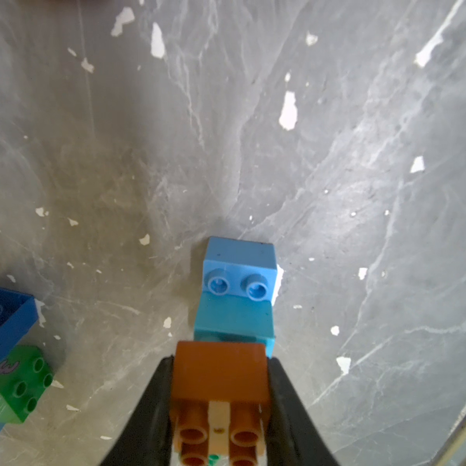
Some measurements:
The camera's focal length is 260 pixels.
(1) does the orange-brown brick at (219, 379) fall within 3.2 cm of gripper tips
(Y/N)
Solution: Y
